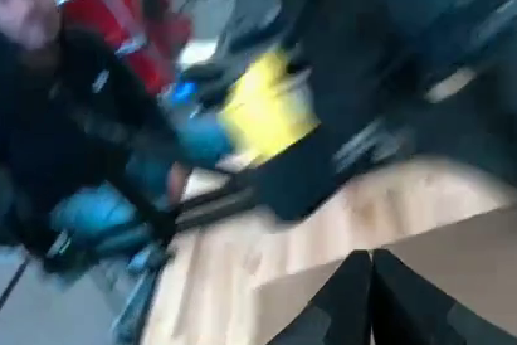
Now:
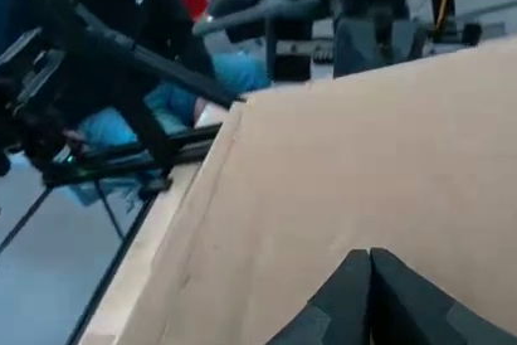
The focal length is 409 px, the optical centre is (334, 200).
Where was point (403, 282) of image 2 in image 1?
on the gripper
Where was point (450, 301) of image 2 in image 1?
on the gripper
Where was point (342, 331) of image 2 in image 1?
on the gripper
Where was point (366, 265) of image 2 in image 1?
on the gripper
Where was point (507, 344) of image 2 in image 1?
on the gripper
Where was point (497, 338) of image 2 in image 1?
on the gripper
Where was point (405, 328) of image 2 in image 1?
on the gripper
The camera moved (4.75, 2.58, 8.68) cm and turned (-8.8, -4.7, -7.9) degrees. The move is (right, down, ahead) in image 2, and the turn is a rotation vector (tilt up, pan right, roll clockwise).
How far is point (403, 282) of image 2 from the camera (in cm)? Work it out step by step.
In image 1: it moves with the camera, so can't triangulate
Depth by eye: about 8.2 cm
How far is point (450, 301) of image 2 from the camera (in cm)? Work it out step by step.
In image 1: it moves with the camera, so can't triangulate
Depth by eye: about 7.4 cm
